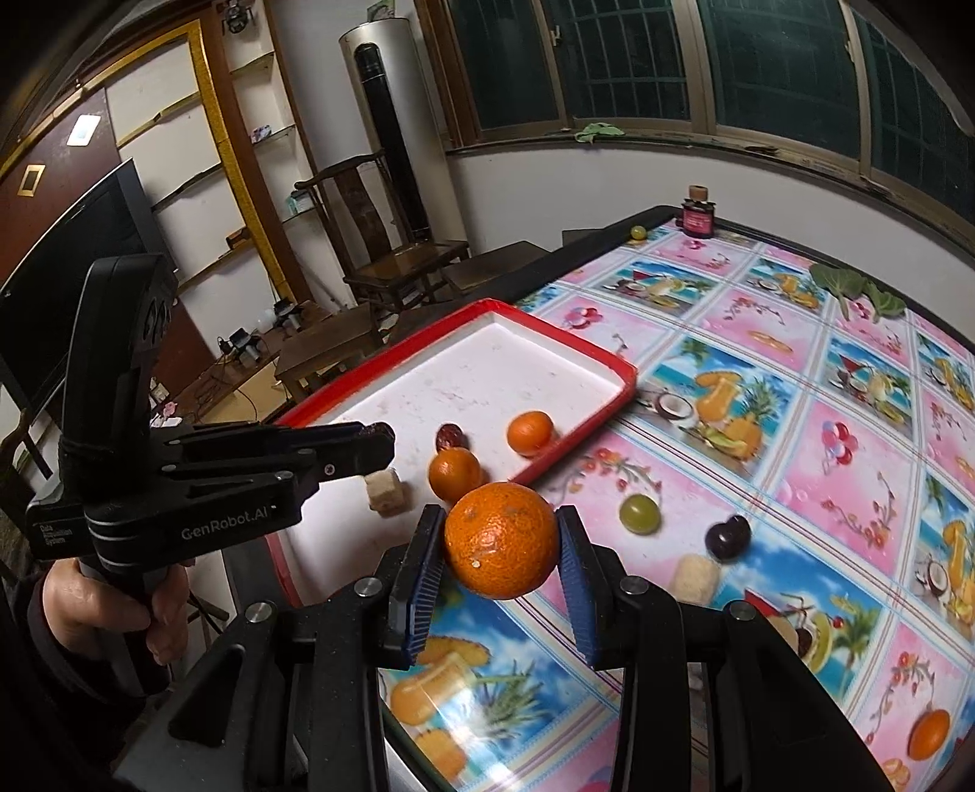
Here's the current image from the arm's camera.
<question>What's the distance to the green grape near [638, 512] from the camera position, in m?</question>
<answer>0.210 m</answer>
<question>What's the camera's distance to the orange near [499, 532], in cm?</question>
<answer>10.1 cm</answer>
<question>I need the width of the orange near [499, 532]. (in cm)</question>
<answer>3.4 cm</answer>
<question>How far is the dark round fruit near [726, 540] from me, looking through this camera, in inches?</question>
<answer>7.1 in</answer>
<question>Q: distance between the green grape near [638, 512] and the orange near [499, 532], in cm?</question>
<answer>14.0 cm</answer>
